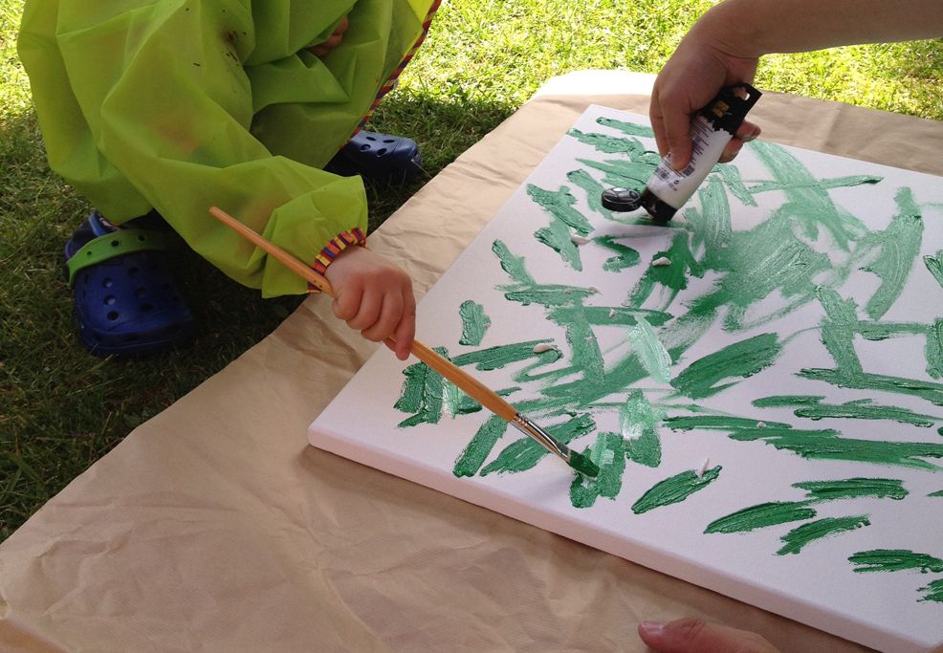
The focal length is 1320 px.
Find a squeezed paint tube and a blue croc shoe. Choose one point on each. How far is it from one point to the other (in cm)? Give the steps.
Squeezed paint tube: at (700, 163), depth ≈ 84.4 cm
Blue croc shoe: at (124, 290), depth ≈ 85.6 cm
Difference in the image plane ≈ 37.9 cm
Depth difference = 85.6 - 84.4 = 1.2 cm
Distance = √(difference in the image plane² + depth difference²) = √(37.9² + 1.2²) = 37.9 cm
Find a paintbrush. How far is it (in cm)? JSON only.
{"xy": [427, 359], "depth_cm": 69.7}
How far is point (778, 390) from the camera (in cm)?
74.8
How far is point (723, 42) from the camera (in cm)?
80.3
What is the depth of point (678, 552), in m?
0.675
